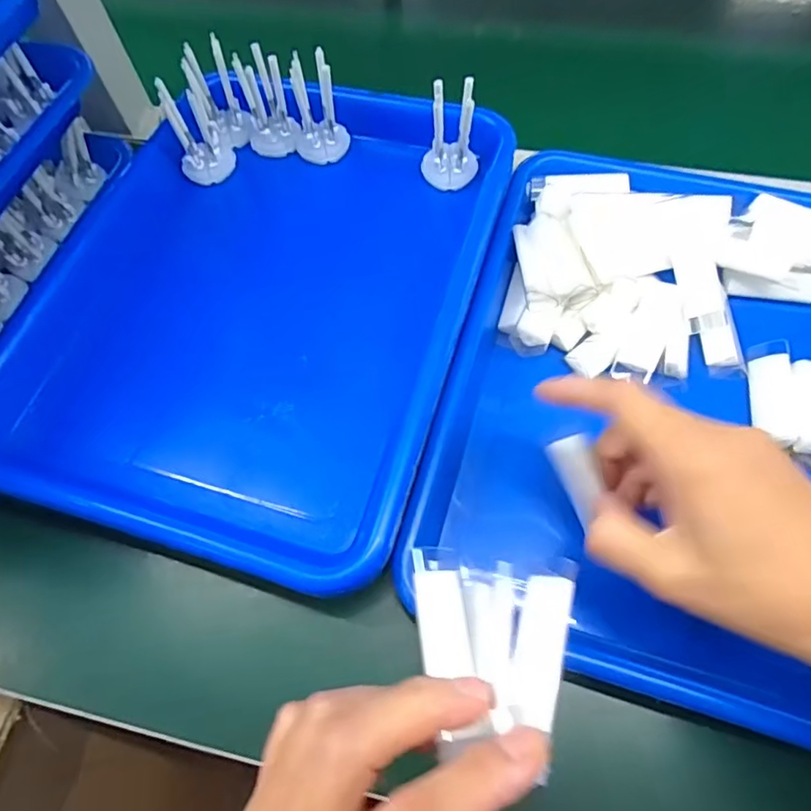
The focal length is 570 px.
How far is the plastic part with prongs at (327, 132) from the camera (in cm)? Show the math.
Edges: (316, 49), (326, 165)
Actual size ≈ 8.0 cm
Size in the image = √((326 − 316)² + (165 − 49)²) = 116 px
Distance = focal length × actual size ÷ size in the image = 570 × 8.0 ÷ 116 = 39.3 cm
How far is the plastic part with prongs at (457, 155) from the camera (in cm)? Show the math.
Edges: (441, 79), (448, 191)
Actual size ≈ 7.3 cm
Size in the image = √((448 − 441)² + (191 − 79)²) = 112 px
Distance = focal length × actual size ÷ size in the image = 570 × 7.3 ÷ 112 = 37.2 cm
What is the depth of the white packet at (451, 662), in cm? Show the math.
Edges: (421, 549), (454, 756)
Actual size ≈ 7.7 cm
Size in the image = √((454 − 421)² + (756 − 549)²) = 210 px
Distance = focal length × actual size ÷ size in the image = 570 × 7.7 ÷ 210 = 20.9 cm
